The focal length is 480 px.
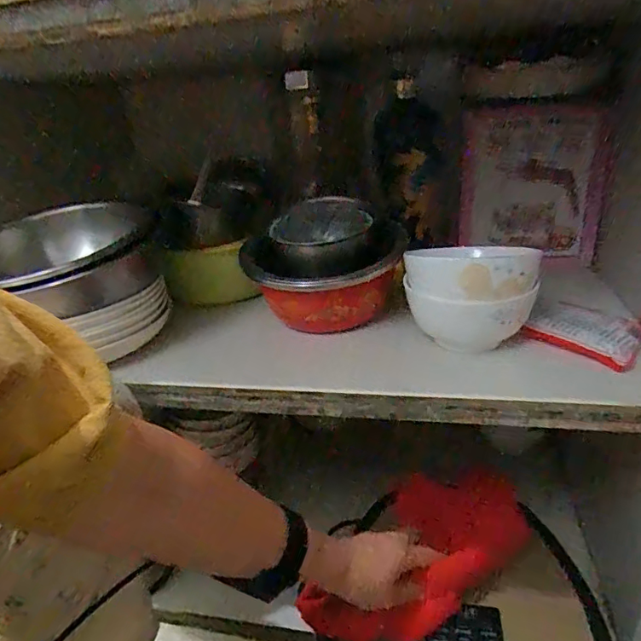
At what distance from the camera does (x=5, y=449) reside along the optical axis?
24.3 cm

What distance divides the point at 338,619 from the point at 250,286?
409 mm

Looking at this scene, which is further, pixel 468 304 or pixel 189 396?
pixel 189 396

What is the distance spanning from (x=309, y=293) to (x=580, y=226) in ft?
1.357

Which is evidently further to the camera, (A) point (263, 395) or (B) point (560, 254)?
(B) point (560, 254)

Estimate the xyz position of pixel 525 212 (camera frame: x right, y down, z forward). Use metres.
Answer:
(0.293, -0.154, 0.693)

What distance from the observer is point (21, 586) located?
39.8cm

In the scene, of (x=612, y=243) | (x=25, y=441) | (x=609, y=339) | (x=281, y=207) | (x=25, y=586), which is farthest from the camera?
(x=612, y=243)

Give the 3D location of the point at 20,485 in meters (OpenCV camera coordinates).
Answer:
(-0.156, 0.086, 0.252)

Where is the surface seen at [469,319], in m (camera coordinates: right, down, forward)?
(0.142, -0.001, 0.461)

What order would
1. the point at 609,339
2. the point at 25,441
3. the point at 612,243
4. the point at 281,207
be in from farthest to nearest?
the point at 612,243
the point at 281,207
the point at 609,339
the point at 25,441

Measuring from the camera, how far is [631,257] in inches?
26.75

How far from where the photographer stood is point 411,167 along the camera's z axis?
65.1 centimetres

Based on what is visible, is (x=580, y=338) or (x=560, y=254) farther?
(x=560, y=254)

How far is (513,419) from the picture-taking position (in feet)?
1.403

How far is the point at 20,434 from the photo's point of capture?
0.244 meters

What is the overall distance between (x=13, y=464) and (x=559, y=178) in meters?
0.691

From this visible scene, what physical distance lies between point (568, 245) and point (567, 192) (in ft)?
0.256

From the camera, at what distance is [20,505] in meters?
0.260

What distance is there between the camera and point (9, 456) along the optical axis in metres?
0.244

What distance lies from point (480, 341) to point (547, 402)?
0.294 feet

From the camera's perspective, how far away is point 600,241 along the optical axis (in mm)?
676
